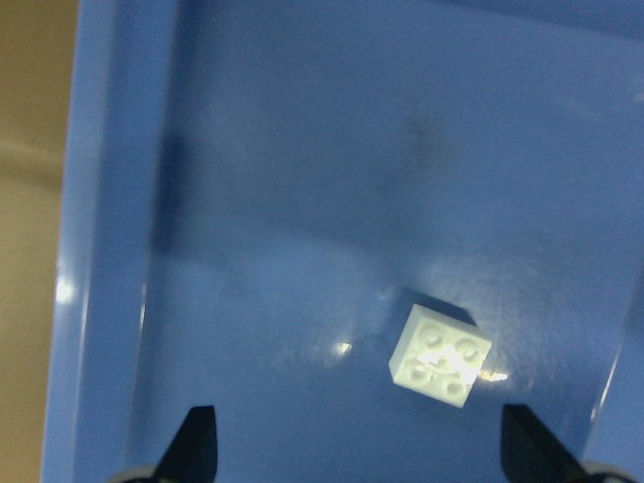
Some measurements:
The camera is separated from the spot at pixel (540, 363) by 0.229 meters.
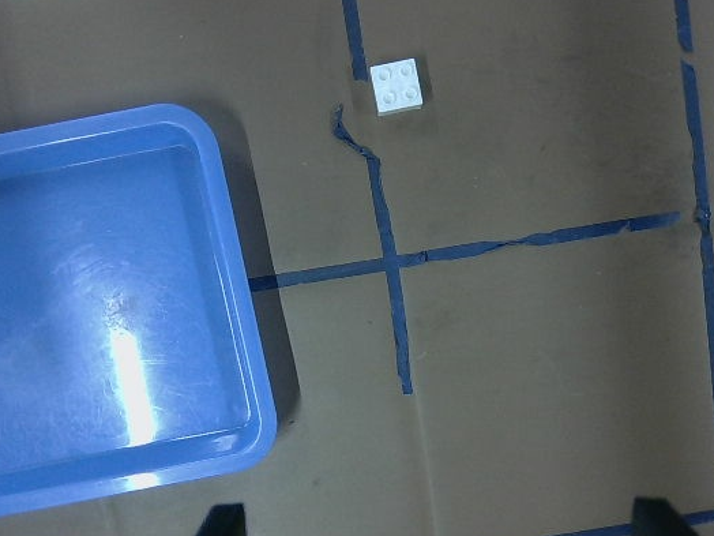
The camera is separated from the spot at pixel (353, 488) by 0.487 meters.
